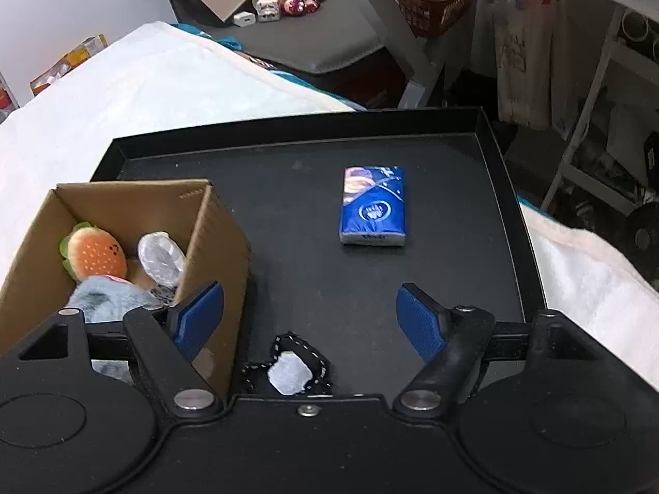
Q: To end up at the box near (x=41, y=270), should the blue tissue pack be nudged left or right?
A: Left.
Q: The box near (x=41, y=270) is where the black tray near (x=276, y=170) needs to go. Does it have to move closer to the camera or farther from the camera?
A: Closer.
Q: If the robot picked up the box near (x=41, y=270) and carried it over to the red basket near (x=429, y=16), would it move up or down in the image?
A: Up.
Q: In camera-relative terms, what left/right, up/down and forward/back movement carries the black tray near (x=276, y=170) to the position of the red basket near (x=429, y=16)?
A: 21.4 cm to the right, 24.8 cm up and 15.1 cm forward.
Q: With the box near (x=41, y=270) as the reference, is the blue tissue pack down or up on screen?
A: Up.
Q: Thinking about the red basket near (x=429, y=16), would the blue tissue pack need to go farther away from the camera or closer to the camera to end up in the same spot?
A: Farther.
